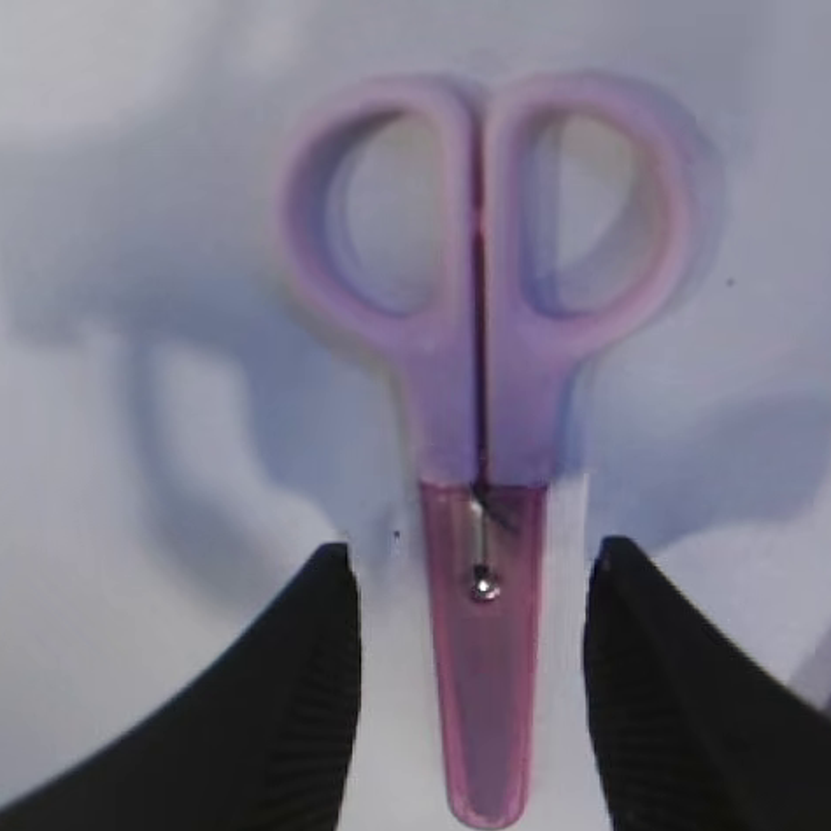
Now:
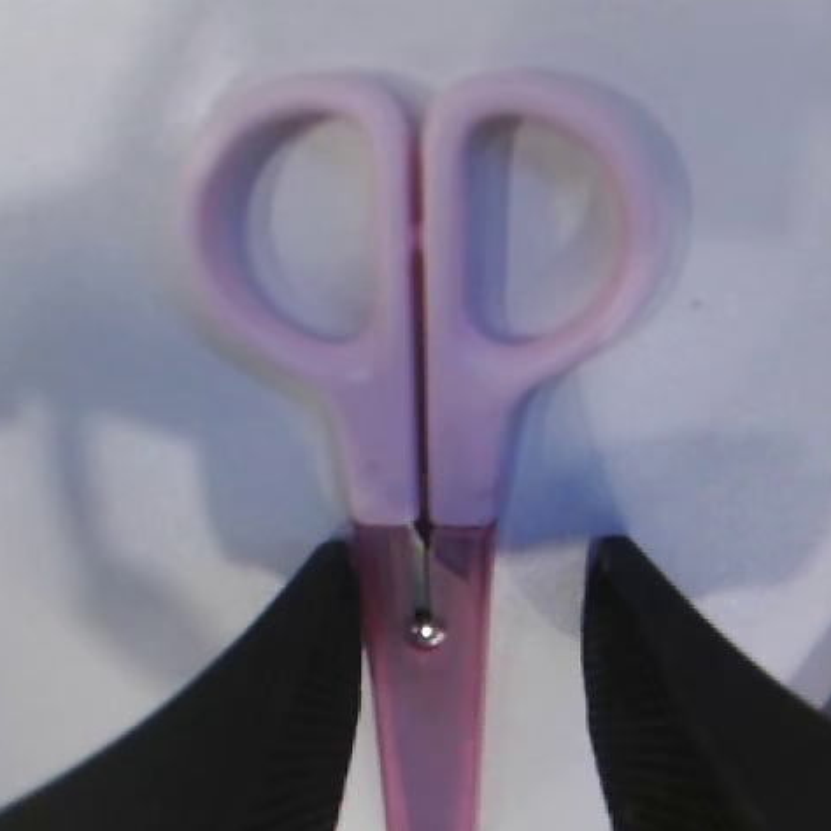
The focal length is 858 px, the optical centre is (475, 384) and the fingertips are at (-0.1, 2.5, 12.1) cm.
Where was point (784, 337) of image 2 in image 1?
[810, 313]
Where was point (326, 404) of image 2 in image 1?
[394, 373]
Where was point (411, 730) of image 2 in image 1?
[467, 679]
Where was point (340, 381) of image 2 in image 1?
[408, 352]
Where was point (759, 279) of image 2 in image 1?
[788, 259]
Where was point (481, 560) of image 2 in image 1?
[534, 520]
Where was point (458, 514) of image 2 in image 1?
[514, 475]
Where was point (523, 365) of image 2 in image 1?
[573, 339]
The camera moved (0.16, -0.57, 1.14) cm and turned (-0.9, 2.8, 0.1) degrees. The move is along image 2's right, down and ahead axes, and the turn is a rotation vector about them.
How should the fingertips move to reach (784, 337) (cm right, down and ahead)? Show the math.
Same point in image 1: (810, 313)
Lens distortion: small
Without the rotation = (810, 313) rotated by (0.9, -2.8, -0.1) degrees = (763, 300)
Shift in y = 300 - 337 = -37 px
Pixels from centre = 300 - 384 = -84 px
Depth = (focal length × move down - pixels from centre × move ahead) / shift = (858 × (-0.57) - (-84) × 1.14) / (-37) = (-489.06 - (-95.76)) / (-37) = -393.3 / (-37) = 10.6 cm
Right of the camera = (x - centre x) × depth / focal length = (784 - 475) × 10.6 / 858 = 3.8 cm
Down from the camera = (y - centre y) × depth / focal length = (337 - 384) × 10.6 / 858 = -0.6 cm
Offset = (right, down, depth) - fingertips = (3.8, -0.6, 10.6) - (-0.1, 2.5, 12.1) = (3.9, -3.1, -1.5) cm
Between the fingers? no
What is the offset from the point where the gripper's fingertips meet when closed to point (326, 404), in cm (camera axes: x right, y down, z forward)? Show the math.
Same point in image 1: (394, 373)
Lens distortion: small
Without the rotation = (394, 373) rotated by (0.9, -2.8, -0.1) degrees = (351, 360)
Shift in y = 360 - 404 = -44 px
Pixels from centre = 360 - 384 = -24 px
Depth = (focal length × move down - pixels from centre × move ahead) / shift = (858 × (-0.57) - (-24) × 1.14) / (-44) = (-489.06 - (-27.36)) / (-44) = -461.7 / (-44) = 10.5 cm
Right of the camera = (x - centre x) × depth / focal length = (326 - 475) × 10.5 / 858 = -1.8 cm
Down from the camera = (y - centre y) × depth / focal length = (404 - 384) × 10.5 / 858 = 0.2 cm
Offset = (right, down, depth) - fingertips = (-1.8, 0.2, 10.5) - (-0.1, 2.5, 12.1) = (-1.7, -2.3, -1.6) cm
Between the fingers? no
